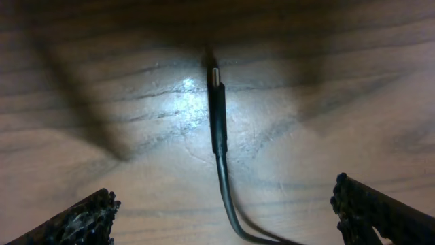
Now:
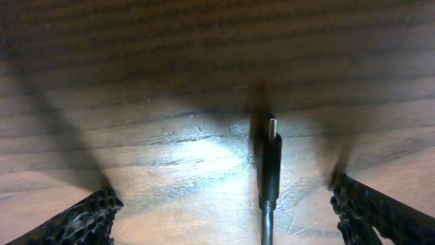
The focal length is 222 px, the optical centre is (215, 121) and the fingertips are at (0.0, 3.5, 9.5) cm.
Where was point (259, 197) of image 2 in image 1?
[212, 144]
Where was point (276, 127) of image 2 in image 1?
[219, 77]
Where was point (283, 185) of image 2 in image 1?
[239, 138]
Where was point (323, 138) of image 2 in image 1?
[266, 90]
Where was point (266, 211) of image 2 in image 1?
[219, 155]
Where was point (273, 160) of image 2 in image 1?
[217, 106]
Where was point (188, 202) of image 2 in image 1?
[155, 159]
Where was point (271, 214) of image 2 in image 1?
[223, 158]
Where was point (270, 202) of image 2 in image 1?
[220, 145]
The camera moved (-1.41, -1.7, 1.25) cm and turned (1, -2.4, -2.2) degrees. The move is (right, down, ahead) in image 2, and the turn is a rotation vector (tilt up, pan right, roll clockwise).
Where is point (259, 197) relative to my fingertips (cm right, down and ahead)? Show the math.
Same point in image 1: (212, 144)
Lens distortion: small
With the camera's turn undone = (212, 144) rotated by (-1, 2.4, 2.2) degrees = (220, 148)
Shift in y = 148 - 197 = -49 px
Pixels from centre = 148 - 121 = 27 px
Depth = (focal length * move down - pixels from centre * move ahead) / shift = (222 * (-1.7) - 27 * 1.25) / (-49) = (-377.4 - 33.75) / (-49) = -411.15 / (-49) = 8.4 cm
Right of the camera = (x - centre x) * depth / focal length = (259 - 215) * 8.4 / 222 = 1.7 cm
Down from the camera = (y - centre y) * depth / focal length = (197 - 121) * 8.4 / 222 = 2.9 cm
Offset = (right, down, depth) - fingertips = (1.7, 2.9, 8.4) - (0.0, 3.5, 9.5) = (1.7, -0.6, -1.1) cm
Between the fingers? yes
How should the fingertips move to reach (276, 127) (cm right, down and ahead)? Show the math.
Same point in image 1: (219, 77)
Lens distortion: small
With the camera's turn undone = (219, 77) rotated by (-1, 2.4, 2.2) degrees = (230, 81)
Shift in x = 230 - 276 = -46 px
Pixels from centre = 230 - 215 = 15 px
Depth = (focal length * move right - pixels from centre * move ahead) / shift = (222 * (-1.41) - 15 * 1.25) / (-46) = (-313.02 - 18.75) / (-46) = -331.77 / (-46) = 7.2 cm
Right of the camera = (x - centre x) * depth / focal length = (276 - 215) * 7.2 / 222 = 2.0 cm
Down from the camera = (y - centre y) * depth / focal length = (127 - 121) * 7.2 / 222 = 0.2 cm
Offset = (right, down, depth) - fingertips = (2.0, 0.2, 7.2) - (0.0, 3.5, 9.5) = (2.0, -3.3, -2.3) cm
Between the fingers? no
